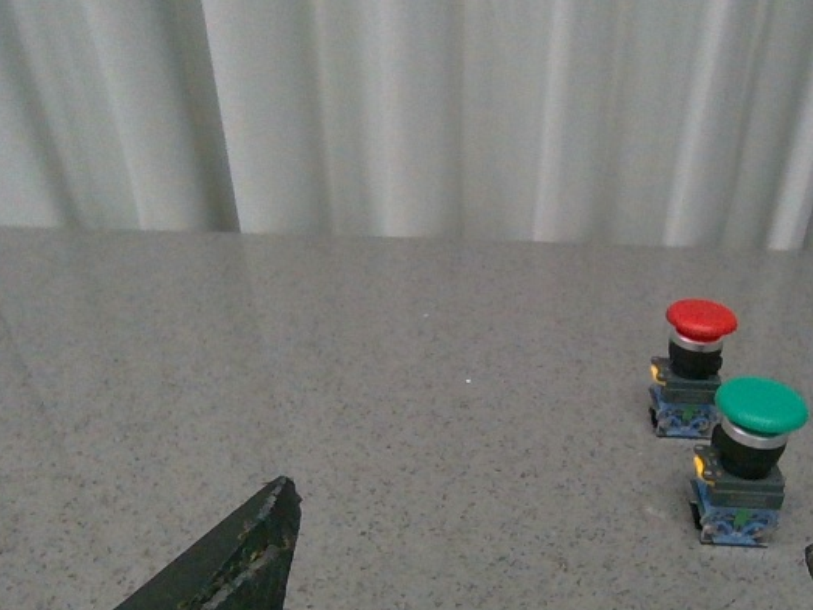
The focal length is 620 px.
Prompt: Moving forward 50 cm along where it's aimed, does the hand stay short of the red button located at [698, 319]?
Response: Nope.

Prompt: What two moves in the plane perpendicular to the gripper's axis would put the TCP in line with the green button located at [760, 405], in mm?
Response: Right: 106 mm, down: 80 mm.

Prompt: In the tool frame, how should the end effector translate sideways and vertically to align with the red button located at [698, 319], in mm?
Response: Right: 103 mm, down: 81 mm.

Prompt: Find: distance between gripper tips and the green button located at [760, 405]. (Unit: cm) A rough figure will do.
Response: Around 19 cm.

